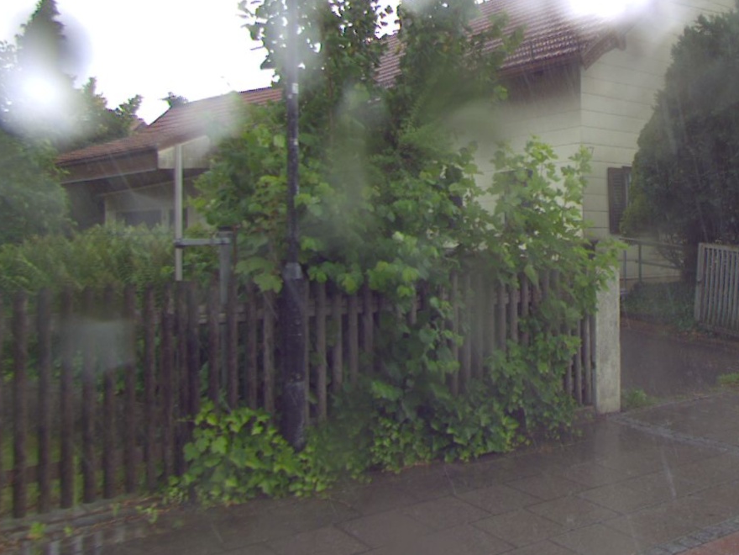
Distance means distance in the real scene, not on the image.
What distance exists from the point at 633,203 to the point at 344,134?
272 inches

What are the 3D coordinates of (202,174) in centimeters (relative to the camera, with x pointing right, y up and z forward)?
(-108, 65, 563)

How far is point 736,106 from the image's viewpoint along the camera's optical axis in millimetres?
9286

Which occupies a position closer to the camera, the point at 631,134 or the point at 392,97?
the point at 392,97

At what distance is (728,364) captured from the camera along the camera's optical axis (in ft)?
26.6

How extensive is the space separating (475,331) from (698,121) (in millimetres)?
5820

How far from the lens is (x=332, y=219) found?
4.87 meters

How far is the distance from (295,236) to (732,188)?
23.7ft

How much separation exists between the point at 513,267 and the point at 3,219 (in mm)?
7100

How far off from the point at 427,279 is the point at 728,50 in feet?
19.7

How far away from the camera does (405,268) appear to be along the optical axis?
15.3 ft

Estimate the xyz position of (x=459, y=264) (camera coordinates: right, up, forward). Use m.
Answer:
(0.62, 0.09, 5.66)

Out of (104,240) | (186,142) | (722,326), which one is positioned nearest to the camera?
(186,142)

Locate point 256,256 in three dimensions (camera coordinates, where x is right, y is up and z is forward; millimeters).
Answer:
(-648, 119, 4980)

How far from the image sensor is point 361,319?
16.8 feet

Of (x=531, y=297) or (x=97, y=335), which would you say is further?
(x=531, y=297)

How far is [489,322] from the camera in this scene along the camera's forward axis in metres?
5.64

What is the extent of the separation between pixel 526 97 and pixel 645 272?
3549 millimetres

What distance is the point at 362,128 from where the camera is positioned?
508 centimetres

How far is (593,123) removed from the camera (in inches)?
520

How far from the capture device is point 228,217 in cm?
496

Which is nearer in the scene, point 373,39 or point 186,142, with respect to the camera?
point 186,142

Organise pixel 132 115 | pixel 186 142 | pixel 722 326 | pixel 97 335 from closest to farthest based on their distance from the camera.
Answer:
1. pixel 97 335
2. pixel 186 142
3. pixel 722 326
4. pixel 132 115
